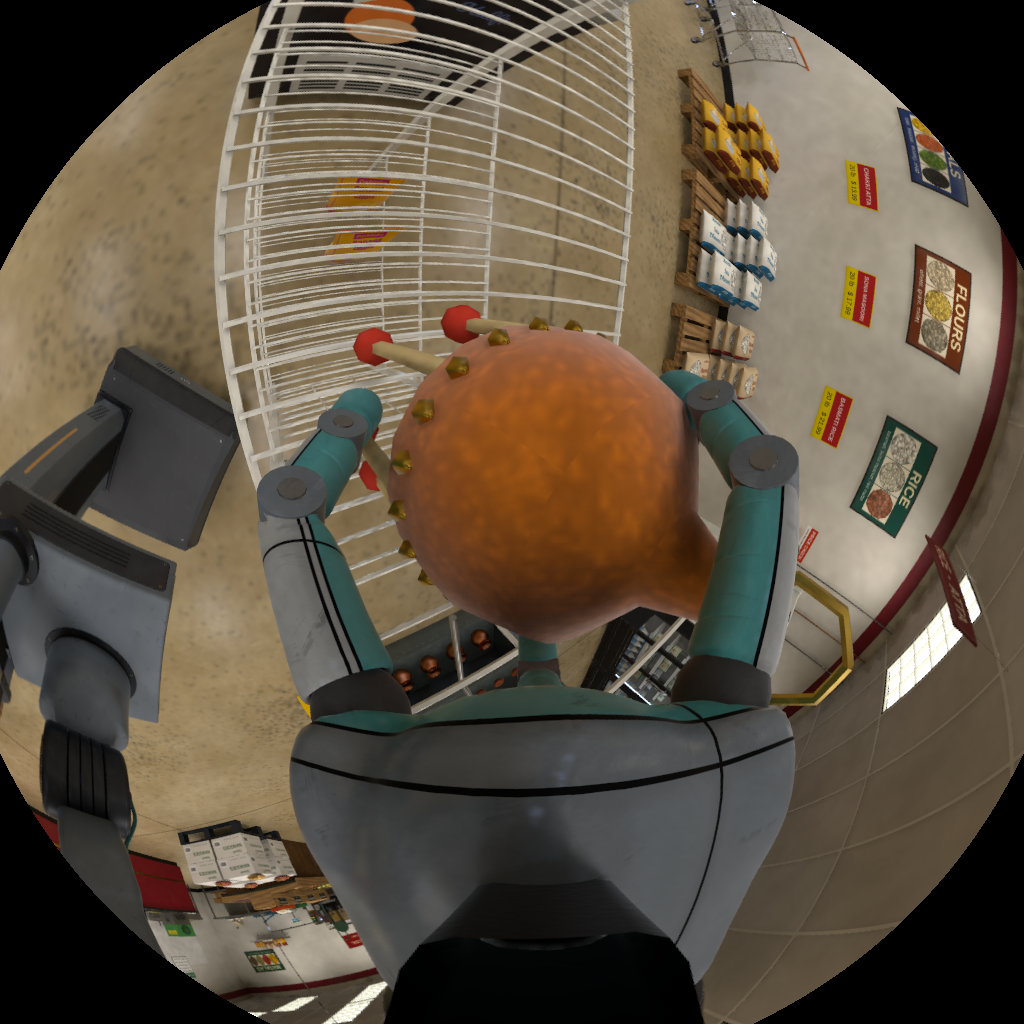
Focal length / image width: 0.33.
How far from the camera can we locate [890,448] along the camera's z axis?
154.5 centimetres

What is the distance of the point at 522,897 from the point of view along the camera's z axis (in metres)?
0.01

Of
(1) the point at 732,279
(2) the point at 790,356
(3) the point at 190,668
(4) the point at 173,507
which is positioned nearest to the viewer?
(4) the point at 173,507

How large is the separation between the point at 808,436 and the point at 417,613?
3.52 m

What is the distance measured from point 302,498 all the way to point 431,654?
216.1 centimetres

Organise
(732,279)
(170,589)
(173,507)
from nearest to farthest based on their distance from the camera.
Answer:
(170,589), (173,507), (732,279)

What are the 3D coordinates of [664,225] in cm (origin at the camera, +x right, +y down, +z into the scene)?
(103.3, -194.0, 156.7)

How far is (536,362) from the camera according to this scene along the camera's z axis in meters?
0.08

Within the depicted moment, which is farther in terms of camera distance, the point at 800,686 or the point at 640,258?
the point at 800,686

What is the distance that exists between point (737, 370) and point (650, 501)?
10.074ft

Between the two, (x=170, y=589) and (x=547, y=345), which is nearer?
(x=547, y=345)

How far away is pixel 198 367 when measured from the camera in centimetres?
69.8

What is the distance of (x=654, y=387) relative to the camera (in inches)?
3.35

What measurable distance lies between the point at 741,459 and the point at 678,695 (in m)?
0.05

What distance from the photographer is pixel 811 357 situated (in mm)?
1944

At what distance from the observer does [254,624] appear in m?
1.24

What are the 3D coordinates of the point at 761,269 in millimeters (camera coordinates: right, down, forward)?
(1947, -1893, 1668)

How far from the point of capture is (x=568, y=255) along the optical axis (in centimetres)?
134.2

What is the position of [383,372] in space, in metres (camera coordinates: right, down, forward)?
(-0.409, -0.445, 0.973)

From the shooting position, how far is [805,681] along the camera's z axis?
263.7 cm

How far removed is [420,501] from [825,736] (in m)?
4.25

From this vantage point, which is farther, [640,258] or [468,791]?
[640,258]

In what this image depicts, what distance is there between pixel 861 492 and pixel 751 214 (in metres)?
2.53
